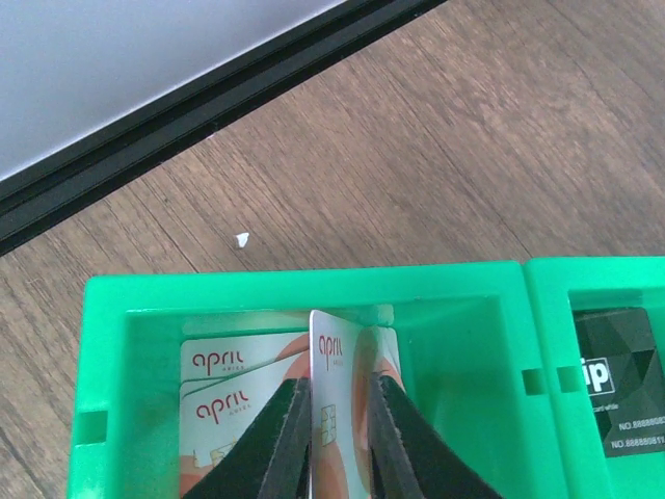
Looking at this frame, how far are the fingertips from the dark card?
A. 15.5 cm B. 25.6 cm C. 42.2 cm D. 9.4 cm
Answer: A
